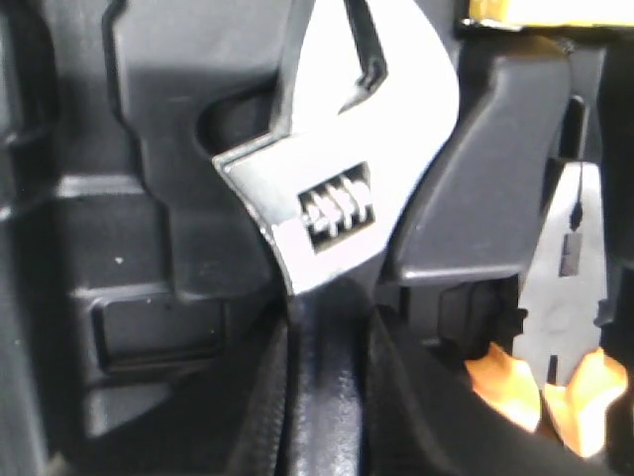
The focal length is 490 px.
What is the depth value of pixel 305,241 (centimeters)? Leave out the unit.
10.1
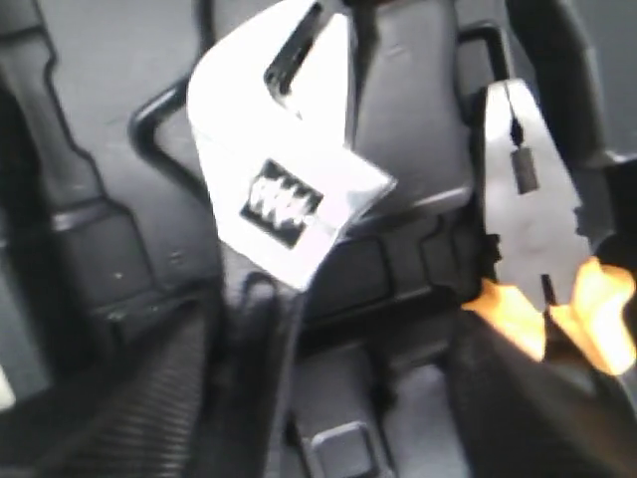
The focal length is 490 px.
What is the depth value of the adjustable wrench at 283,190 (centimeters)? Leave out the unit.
11.5
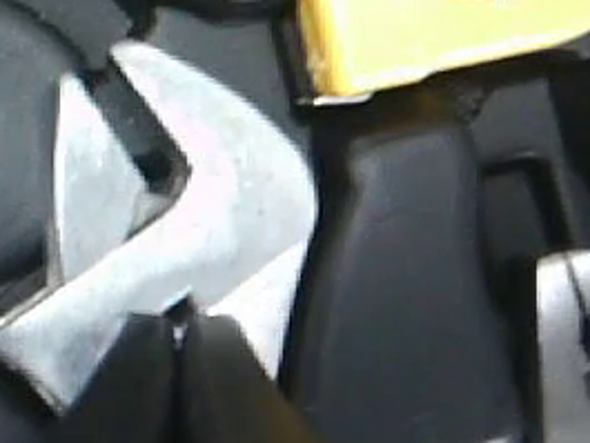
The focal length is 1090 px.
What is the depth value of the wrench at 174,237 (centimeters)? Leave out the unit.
13.5
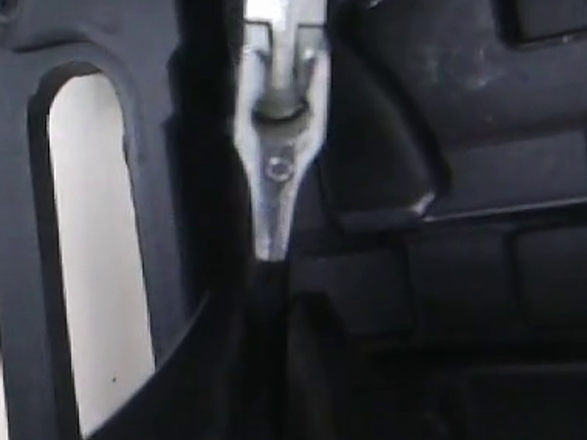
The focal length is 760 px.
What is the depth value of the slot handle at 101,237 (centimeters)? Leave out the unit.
18.5
